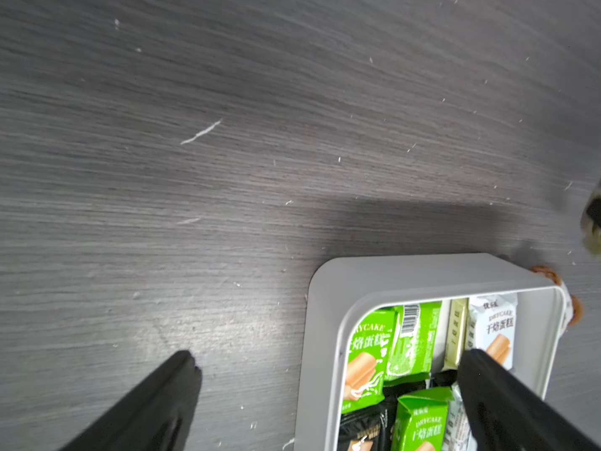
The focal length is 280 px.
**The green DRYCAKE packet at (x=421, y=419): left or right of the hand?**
Right.

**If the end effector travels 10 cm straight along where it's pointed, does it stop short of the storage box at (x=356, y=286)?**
Nope.

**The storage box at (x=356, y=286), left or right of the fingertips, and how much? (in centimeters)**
2.1 cm right.

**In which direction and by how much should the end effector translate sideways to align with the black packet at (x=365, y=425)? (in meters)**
0.031 m right.

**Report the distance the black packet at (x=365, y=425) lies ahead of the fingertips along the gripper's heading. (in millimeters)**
44 mm.

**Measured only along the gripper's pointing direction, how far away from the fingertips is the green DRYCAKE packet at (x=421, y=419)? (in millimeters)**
59 mm.

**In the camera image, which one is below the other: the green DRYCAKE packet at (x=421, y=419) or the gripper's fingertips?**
The green DRYCAKE packet at (x=421, y=419).

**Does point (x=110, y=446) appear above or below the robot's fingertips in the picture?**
Below.

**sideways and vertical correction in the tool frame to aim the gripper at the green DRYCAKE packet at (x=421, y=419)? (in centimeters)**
7.6 cm right, then 13.6 cm down.

